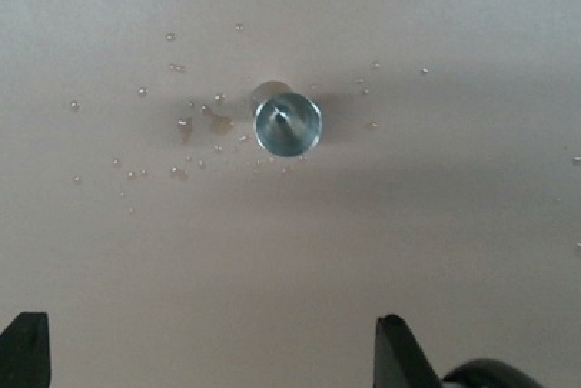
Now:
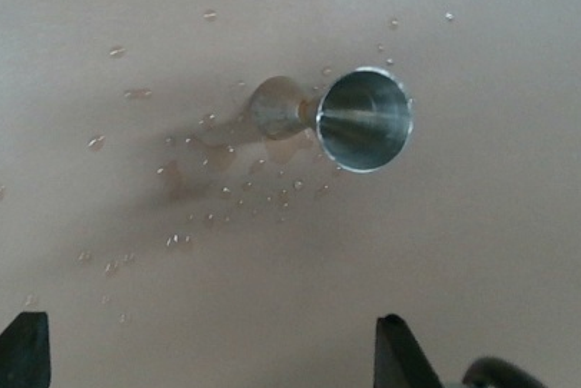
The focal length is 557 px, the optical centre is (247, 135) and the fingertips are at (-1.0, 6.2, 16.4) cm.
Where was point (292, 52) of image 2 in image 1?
[292, 67]
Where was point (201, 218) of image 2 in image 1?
[198, 162]
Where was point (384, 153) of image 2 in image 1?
[298, 151]
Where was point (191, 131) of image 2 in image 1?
[206, 101]
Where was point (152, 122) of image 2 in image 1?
[182, 89]
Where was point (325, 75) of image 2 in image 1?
[311, 89]
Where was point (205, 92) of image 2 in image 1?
[223, 78]
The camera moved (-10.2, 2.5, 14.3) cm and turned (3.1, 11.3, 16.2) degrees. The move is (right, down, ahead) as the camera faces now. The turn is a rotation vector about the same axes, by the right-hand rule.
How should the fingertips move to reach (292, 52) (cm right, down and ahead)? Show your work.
Match in image 1: (292, 67)
Lens distortion: small
Without the rotation = (292, 67) rotated by (-3.1, -11.3, -16.2) degrees = (167, 102)
Shift in x = 167 - 292 = -125 px
Pixels from centre = 167 - 247 = -80 px
Depth = (focal length * move right - pixels from centre * move ahead) / shift = (557 * (-10.2) - (-80) * 14.3) / (-125) = (-5681.4 - (-1144)) / (-125) = -4537.4 / (-125) = 36.3 cm
Right of the camera = (x - centre x) * depth / focal length = (292 - 247) * 36.3 / 557 = 2.9 cm
Down from the camera = (y - centre y) * depth / focal length = (52 - 135) * 36.3 / 557 = -5.4 cm
Offset = (right, down, depth) - fingertips = (2.9, -5.4, 36.3) - (-1.0, 6.2, 16.4) = (3.9, -11.6, 19.9) cm
Would closing now pinch that exact spot? no
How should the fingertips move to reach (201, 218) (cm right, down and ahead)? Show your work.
Match in image 1: (198, 162)
Lens distortion: small
Without the rotation = (198, 162) rotated by (-3.1, -11.3, -16.2) degrees = (99, 223)
Shift in x = 99 - 201 = -102 px
Pixels from centre = 99 - 247 = -148 px
Depth = (focal length * move right - pixels from centre * move ahead) / shift = (557 * (-10.2) - (-148) * 14.3) / (-102) = (-5681.4 - (-2116.4)) / (-102) = -3565 / (-102) = 35.0 cm
Right of the camera = (x - centre x) * depth / focal length = (201 - 247) * 35.0 / 557 = -2.9 cm
Down from the camera = (y - centre y) * depth / focal length = (218 - 135) * 35.0 / 557 = 5.2 cm
Offset = (right, down, depth) - fingertips = (-2.9, 5.2, 35.0) - (-1.0, 6.2, 16.4) = (-1.9, -1.0, 18.6) cm
Would closing now pinch that exact spot? no
